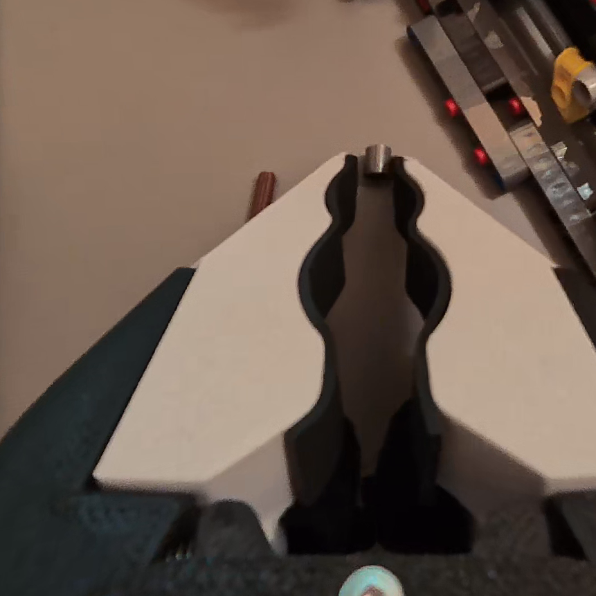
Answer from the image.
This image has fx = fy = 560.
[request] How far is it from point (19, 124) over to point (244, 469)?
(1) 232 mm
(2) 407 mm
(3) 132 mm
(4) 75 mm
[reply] (3) 132 mm
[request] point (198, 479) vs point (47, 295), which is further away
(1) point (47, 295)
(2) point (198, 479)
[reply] (1) point (47, 295)
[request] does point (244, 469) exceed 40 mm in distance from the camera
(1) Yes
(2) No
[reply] (1) Yes
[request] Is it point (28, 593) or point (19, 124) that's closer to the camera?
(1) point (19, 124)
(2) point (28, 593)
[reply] (2) point (28, 593)
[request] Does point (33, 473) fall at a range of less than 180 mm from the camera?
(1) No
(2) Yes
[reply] (2) Yes
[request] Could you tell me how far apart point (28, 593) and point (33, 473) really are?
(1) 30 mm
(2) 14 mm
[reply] (2) 14 mm
